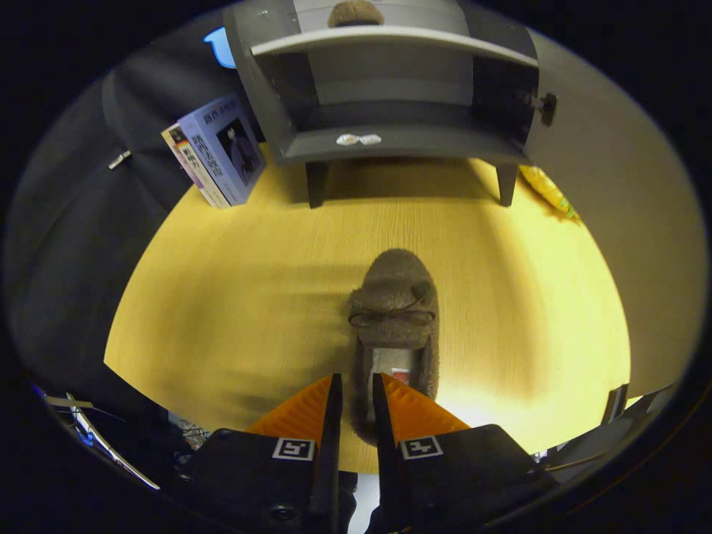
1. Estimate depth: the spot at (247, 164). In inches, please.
17.4in
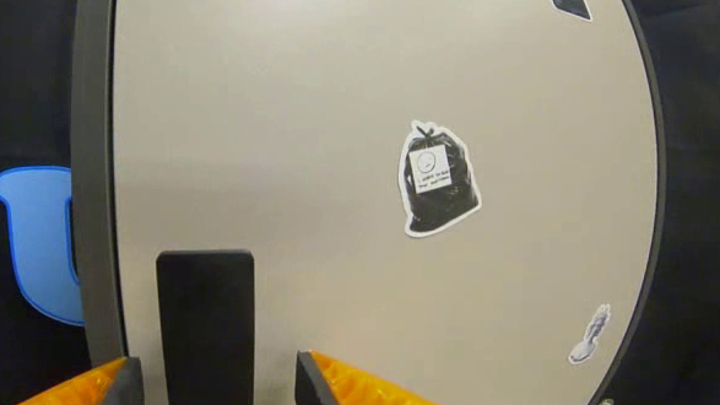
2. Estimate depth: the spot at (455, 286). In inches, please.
7.6in
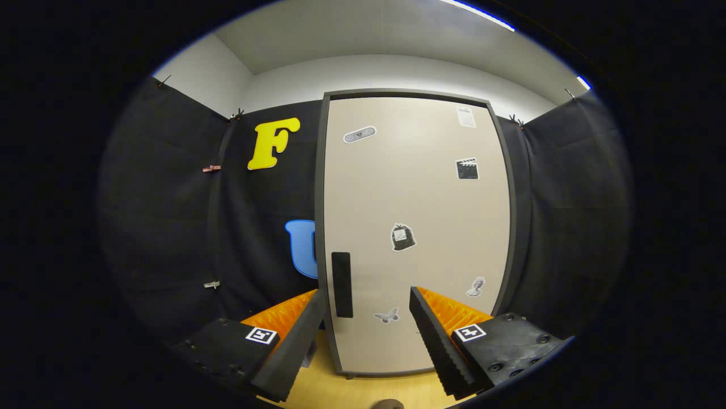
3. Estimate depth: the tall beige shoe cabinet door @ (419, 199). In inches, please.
11.6in
